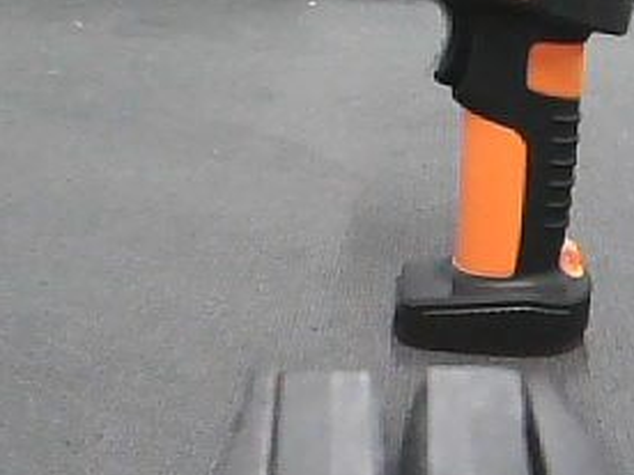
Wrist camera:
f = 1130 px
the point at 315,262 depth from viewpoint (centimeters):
52.0
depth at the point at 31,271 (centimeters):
51.0
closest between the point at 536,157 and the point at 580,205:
point at 536,157
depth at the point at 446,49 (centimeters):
41.8
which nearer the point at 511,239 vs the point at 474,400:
point at 474,400
